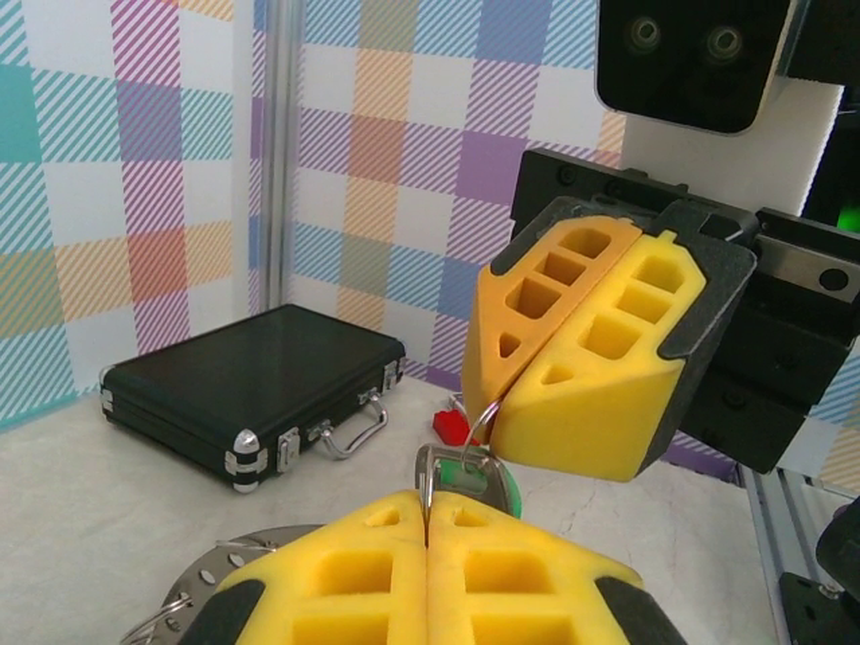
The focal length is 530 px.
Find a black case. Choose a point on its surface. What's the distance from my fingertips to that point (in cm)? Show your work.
Where the fingertips would meet: pixel (426, 524), depth ≈ 9.3 cm
Black case: pixel (239, 397), depth ≈ 51.7 cm
Ahead = object depth - fingertip depth = 51.7 - 9.3 = 42.4 cm
Right of the fingertips ≈ -18.0 cm
Down from the fingertips ≈ 3.6 cm
Total distance = √(ahead² + right² + down²) = √(42.4² + (-18.0)² + 3.6²) = 46.2 cm
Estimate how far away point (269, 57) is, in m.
0.76
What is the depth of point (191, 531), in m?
0.44
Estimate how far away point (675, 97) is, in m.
0.13
